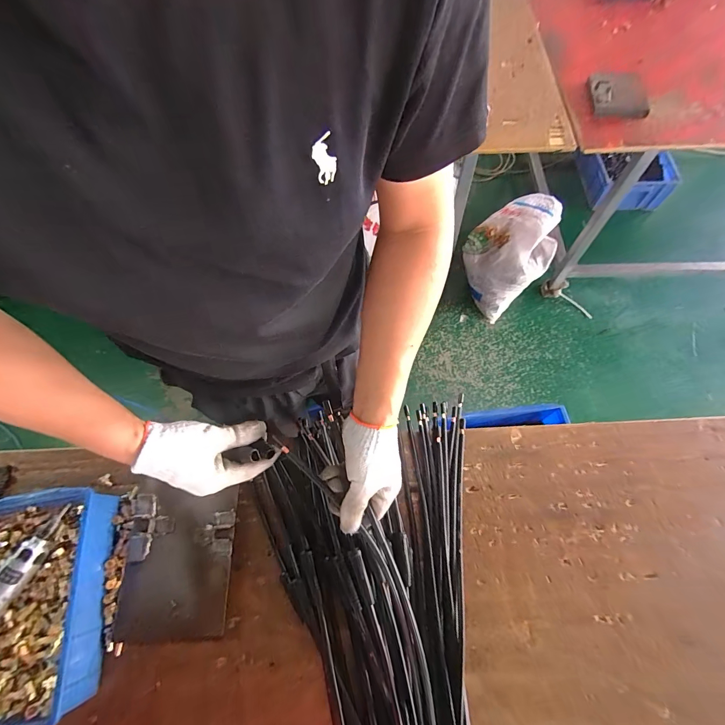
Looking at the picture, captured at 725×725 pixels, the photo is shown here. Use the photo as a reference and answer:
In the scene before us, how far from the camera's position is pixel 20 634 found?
1.596 feet

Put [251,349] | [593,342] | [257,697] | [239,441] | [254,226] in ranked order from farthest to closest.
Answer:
[593,342] > [257,697] > [239,441] > [251,349] > [254,226]

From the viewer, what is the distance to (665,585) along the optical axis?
525mm

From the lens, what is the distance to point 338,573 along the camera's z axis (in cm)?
50.6

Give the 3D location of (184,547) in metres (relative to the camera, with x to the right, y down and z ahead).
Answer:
(-0.291, 0.302, 0.568)

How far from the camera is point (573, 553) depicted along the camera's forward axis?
0.547 meters

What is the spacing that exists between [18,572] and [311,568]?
1.346ft

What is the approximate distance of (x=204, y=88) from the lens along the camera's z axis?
0.181 metres

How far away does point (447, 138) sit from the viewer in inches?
11.37

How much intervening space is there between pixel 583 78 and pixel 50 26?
1430 millimetres

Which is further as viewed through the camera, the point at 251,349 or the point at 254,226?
the point at 251,349

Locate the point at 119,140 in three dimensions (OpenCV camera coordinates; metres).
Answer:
(-0.130, -0.119, 0.186)

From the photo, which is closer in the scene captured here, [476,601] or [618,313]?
[476,601]

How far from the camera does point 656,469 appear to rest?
1.960 feet

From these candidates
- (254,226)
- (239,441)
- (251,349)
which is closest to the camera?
(254,226)

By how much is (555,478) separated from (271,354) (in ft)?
1.728

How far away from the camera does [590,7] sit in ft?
4.193

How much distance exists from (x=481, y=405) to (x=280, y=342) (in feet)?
4.032

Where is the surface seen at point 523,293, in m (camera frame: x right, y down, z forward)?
(0.767, -0.326, 1.656)

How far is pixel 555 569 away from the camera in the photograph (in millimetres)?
543

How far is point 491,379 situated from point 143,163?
4.841ft

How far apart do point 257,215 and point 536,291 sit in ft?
5.605

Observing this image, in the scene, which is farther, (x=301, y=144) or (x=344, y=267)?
(x=344, y=267)
